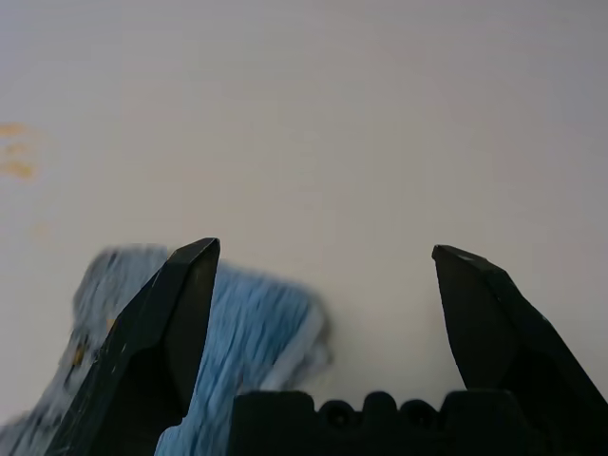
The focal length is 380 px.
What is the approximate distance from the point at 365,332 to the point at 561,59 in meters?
0.263

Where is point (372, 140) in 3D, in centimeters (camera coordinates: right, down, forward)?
(5.0, -5.9, 25.1)

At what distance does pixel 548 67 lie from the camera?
275mm

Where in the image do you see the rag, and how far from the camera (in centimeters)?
(248, 332), 17.2 centimeters

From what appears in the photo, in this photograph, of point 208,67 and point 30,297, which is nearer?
point 30,297

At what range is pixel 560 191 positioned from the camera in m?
0.216

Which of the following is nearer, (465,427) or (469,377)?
(465,427)

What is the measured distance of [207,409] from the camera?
0.517ft

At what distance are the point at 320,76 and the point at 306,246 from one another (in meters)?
0.153

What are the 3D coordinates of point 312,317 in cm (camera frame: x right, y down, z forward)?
(0.6, 4.2, 17.7)

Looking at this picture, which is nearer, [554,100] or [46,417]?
[46,417]

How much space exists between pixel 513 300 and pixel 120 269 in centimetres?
18.3

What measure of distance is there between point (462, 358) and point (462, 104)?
21.4cm

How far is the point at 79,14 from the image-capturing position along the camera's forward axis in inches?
15.16

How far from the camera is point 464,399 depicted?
2.47 inches

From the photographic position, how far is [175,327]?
0.081m

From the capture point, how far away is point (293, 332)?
0.174 m

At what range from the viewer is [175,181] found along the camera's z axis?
0.247m
